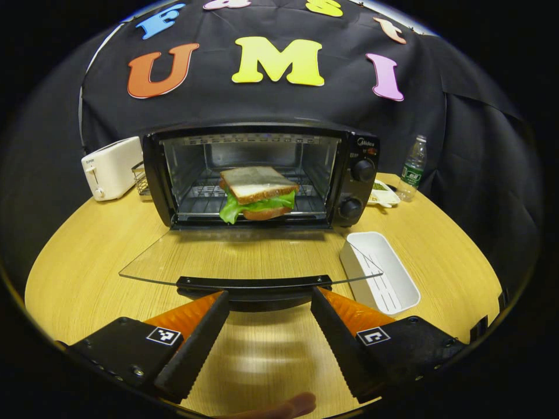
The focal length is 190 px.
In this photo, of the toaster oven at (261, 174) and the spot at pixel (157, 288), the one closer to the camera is the spot at pixel (157, 288).
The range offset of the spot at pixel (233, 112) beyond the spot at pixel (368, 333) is 0.48 meters.
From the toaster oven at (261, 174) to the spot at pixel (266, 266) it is 0.16 meters.
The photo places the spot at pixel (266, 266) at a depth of 0.24 meters.
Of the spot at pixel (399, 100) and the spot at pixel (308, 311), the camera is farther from the spot at pixel (399, 100).
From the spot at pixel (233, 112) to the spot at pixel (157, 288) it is 0.61 meters.
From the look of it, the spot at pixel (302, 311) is 0.18 meters from the camera.
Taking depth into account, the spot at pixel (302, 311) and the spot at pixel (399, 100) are 0.88 meters apart.
